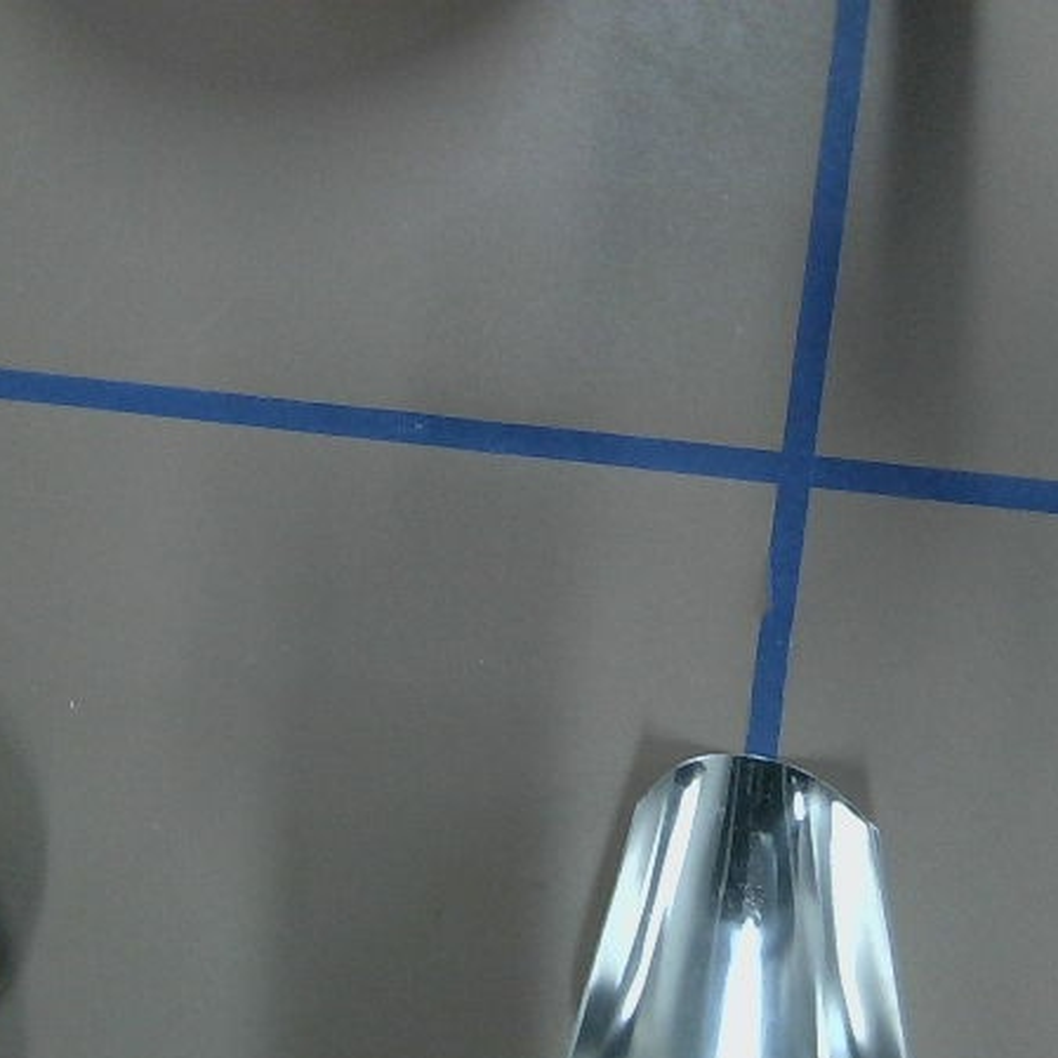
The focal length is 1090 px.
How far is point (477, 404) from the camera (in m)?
0.35
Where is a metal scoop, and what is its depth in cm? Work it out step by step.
Pixel: (741, 1012)
Edge pixels: (599, 942), (889, 942)
Apparent size = 889 - 599 = 290 px
True size: about 8.5 cm
Depth = focal length * true size / apparent size = 1090 * 8.5 / 290 = 31.9 cm
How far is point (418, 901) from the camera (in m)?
0.34
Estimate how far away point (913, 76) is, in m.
0.34
